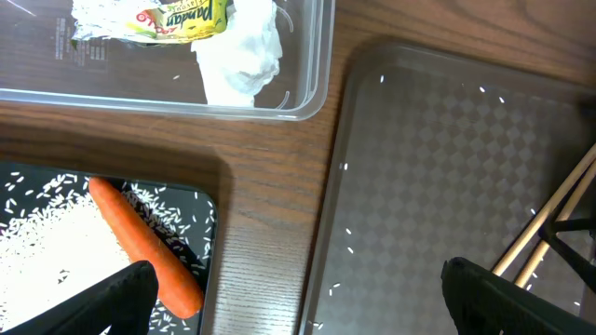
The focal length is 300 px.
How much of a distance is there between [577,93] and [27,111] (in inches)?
20.21

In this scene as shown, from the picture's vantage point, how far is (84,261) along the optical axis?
0.259m

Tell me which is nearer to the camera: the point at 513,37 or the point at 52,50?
the point at 52,50

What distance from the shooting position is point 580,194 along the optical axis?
0.302 meters

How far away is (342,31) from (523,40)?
18.4cm

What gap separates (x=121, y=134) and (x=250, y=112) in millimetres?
114

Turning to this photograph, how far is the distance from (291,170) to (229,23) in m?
0.133

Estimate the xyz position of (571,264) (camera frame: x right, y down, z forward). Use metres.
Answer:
(0.237, 0.085, 0.262)

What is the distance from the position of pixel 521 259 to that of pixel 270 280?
0.250 meters

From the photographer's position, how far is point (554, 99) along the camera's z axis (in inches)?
11.72

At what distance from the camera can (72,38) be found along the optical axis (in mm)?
255

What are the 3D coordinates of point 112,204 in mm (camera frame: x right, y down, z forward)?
(-153, 30, 244)

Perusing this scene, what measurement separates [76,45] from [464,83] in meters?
0.351

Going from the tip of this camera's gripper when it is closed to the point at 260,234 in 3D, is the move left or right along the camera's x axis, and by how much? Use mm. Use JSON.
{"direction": "left", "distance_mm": 36}

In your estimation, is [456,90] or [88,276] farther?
[456,90]

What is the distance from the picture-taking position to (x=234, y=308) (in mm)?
278

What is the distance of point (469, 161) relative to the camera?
29.2 cm

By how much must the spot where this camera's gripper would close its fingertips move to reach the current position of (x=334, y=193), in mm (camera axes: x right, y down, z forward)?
(33, -10, 185)

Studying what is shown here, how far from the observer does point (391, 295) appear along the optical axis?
28.8cm

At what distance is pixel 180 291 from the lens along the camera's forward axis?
24.6 centimetres

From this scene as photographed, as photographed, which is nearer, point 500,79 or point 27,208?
point 27,208

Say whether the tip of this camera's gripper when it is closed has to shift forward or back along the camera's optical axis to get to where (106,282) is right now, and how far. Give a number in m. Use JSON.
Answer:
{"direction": "back", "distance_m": 0.021}

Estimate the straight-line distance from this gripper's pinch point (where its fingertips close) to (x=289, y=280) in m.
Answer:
0.200

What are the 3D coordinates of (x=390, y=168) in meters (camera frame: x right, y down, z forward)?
(0.085, 0.001, 0.284)

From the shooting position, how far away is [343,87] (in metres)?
0.281
